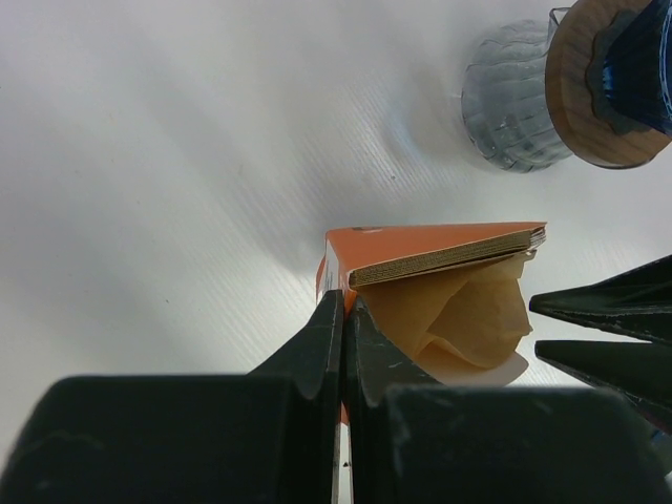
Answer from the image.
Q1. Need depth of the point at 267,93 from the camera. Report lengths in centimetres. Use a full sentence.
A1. The distance from the camera to the point at 267,93 is 27.5 cm.

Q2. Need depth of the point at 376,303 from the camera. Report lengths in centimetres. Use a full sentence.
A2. The distance from the camera to the point at 376,303 is 16.4 cm.

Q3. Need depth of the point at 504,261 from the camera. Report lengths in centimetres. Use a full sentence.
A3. The distance from the camera to the point at 504,261 is 18.9 cm.

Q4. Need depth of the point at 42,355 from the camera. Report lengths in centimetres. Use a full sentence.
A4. The distance from the camera to the point at 42,355 is 26.8 cm.

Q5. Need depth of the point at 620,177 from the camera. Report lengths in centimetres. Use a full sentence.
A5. The distance from the camera to the point at 620,177 is 36.8 cm.

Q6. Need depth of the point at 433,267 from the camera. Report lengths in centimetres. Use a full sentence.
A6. The distance from the camera to the point at 433,267 is 15.7 cm.

